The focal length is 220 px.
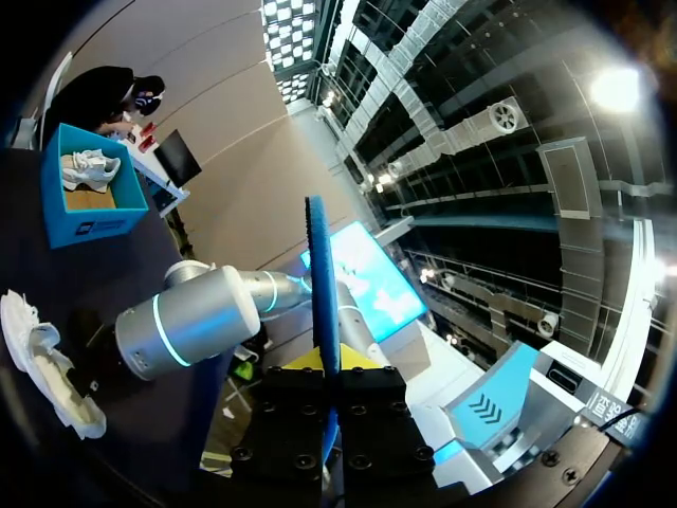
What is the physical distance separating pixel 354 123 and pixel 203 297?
5.98 metres

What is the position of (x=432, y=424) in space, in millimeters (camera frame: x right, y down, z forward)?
(229, 397, 391)

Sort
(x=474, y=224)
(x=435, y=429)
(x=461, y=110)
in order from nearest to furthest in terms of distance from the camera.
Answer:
1. (x=435, y=429)
2. (x=461, y=110)
3. (x=474, y=224)

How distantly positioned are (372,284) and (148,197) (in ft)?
5.35

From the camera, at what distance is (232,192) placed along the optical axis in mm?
2194

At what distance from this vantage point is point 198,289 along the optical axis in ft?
0.70

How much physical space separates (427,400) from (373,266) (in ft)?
6.51

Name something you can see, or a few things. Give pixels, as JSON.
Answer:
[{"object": "insole", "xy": [323, 278]}]

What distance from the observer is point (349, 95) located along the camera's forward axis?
15.649ft

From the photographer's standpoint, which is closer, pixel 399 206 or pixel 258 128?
pixel 258 128

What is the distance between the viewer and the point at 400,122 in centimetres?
437.9

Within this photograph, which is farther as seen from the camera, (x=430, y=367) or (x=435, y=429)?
(x=430, y=367)

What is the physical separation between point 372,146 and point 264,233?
16.355ft

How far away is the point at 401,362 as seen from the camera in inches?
95.19

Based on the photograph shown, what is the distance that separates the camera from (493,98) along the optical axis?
214.1 centimetres

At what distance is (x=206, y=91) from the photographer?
59.39 inches

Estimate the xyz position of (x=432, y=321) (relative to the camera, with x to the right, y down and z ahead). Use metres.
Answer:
(3.182, 2.057, 6.772)

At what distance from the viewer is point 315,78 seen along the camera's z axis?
5039mm
